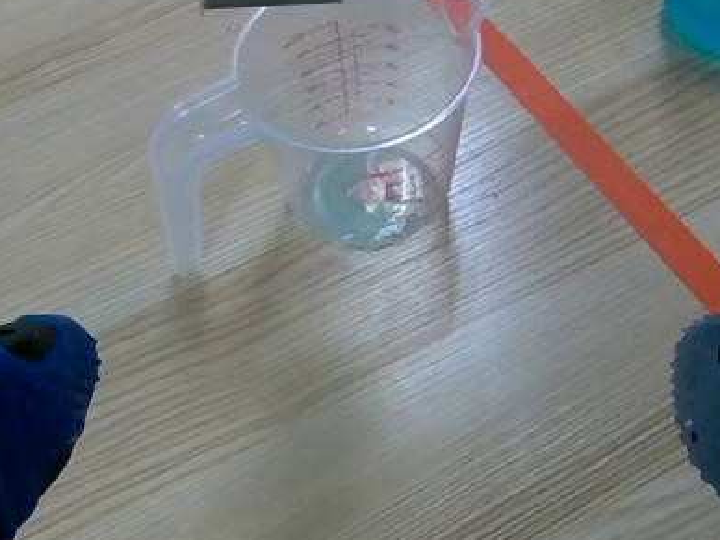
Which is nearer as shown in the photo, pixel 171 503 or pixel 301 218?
pixel 171 503

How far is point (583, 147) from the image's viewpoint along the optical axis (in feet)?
1.161

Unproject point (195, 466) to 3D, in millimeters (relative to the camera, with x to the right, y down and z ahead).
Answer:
(-66, 79, 285)

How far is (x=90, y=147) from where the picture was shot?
0.373 meters

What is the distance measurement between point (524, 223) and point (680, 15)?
0.463 ft

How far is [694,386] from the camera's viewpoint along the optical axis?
4.24 inches

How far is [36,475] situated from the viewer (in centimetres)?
9.4

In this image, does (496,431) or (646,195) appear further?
(646,195)

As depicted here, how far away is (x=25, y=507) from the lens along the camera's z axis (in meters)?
0.092

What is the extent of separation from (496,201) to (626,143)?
0.070 m

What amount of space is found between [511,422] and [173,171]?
0.543ft

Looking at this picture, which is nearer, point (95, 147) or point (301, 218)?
point (301, 218)

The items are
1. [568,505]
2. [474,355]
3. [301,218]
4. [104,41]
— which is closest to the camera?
[568,505]

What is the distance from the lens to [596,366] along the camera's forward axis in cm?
29.7

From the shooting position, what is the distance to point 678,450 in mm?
278

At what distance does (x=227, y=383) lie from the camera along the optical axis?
30.2 cm

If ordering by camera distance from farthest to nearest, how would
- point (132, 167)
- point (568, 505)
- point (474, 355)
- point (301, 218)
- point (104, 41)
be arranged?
point (104, 41) → point (132, 167) → point (301, 218) → point (474, 355) → point (568, 505)

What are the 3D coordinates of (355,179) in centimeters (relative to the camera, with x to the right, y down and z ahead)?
(-0.2, -3.4, 27.5)

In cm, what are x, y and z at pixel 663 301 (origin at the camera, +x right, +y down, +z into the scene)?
(12.7, 1.4, 31.0)

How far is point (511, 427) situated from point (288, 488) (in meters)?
0.091

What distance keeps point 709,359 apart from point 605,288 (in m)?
0.218

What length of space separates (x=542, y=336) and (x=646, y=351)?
41 mm

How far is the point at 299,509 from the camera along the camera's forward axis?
0.275 metres
